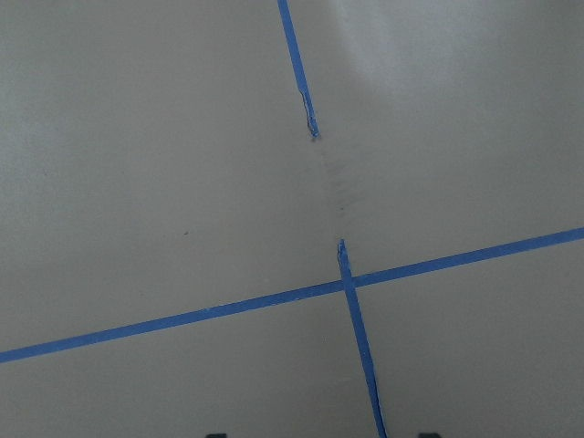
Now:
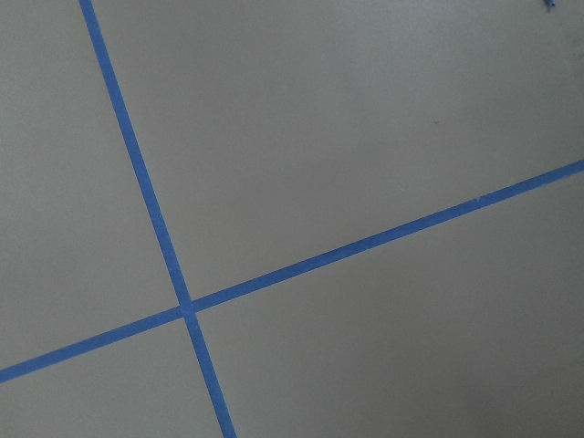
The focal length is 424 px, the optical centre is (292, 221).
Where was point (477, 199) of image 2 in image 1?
[208, 309]
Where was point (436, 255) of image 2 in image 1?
[158, 358]
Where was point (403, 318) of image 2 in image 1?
[114, 414]
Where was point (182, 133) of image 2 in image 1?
out of view
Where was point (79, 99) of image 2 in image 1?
out of view
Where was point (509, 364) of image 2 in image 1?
out of view
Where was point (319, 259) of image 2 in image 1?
[54, 344]
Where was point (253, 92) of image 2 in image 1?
[36, 188]
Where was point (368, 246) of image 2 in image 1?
[98, 339]
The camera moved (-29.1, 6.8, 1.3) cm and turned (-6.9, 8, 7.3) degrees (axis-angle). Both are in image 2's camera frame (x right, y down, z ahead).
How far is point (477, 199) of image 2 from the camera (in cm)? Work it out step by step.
Same point in image 1: (208, 309)
Lens distortion: small
Corrected for the turn = (208, 309) rotated by (6.9, -8, -7.3) degrees = (156, 273)
Disparity in x = 156 - 477 = -321 px
Pixels from centre = 156 - 292 = -136 px
Depth = (focal length * move right - pixels from centre * move ahead) / disparity = (424 * (-29.1) - (-136) * 1.3) / (-321) = (-12338.4 - (-176.8)) / (-321) = -12161.6 / (-321) = 37.9 cm
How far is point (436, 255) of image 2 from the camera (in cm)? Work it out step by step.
Same point in image 1: (158, 358)
Lens distortion: small
Corrected for the turn = (158, 358) rotated by (6.9, -8, -7.3) degrees = (112, 329)
Disparity in x = 112 - 436 = -324 px
Pixels from centre = 112 - 292 = -180 px
Depth = (focal length * move right - pixels from centre * move ahead) / disparity = (424 * (-29.1) - (-180) * 1.3) / (-324) = (-12338.4 - (-234)) / (-324) = -12104.4 / (-324) = 37.4 cm
